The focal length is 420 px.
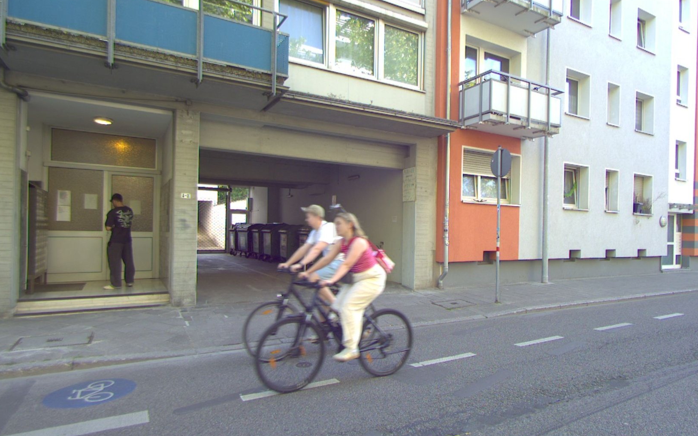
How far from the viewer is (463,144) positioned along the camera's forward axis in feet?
34.6

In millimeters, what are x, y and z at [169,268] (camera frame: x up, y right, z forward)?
(-846, -3120, 7504)

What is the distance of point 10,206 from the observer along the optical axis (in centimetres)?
668

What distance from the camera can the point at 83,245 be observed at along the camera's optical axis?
9.11 metres

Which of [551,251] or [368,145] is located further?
[551,251]

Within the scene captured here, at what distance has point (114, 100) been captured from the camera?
7418mm

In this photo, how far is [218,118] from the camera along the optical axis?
332 inches

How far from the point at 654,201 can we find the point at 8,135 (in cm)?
1817

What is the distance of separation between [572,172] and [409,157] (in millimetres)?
6611

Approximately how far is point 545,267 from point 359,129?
7.16 m

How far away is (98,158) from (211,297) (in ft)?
13.0

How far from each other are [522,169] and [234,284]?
814 centimetres

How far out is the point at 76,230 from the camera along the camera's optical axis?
9.03 meters

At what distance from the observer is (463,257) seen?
10500 millimetres

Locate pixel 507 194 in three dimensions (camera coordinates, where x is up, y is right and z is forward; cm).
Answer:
(62, 445, 1167)

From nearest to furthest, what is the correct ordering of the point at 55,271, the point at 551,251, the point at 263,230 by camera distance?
the point at 55,271
the point at 551,251
the point at 263,230

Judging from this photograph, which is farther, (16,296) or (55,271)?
(55,271)

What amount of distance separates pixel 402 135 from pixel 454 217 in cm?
233

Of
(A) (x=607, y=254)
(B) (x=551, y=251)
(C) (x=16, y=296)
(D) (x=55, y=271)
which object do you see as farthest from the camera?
(A) (x=607, y=254)

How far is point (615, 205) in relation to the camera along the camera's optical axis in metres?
13.7

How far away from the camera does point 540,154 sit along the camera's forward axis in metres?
11.8

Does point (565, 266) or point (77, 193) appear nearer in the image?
point (77, 193)

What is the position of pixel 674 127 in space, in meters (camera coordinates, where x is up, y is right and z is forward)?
(3.33, 12.43, 15.65)
